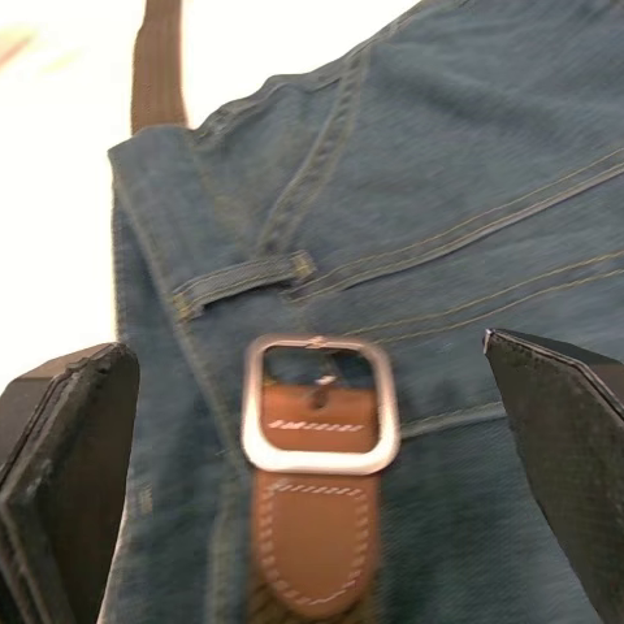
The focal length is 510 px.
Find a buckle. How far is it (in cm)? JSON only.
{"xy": [269, 458], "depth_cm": 12.0}
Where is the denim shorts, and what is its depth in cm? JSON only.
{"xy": [480, 172], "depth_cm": 19.1}
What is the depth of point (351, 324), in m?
0.164
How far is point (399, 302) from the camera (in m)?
0.165
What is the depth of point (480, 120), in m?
0.207
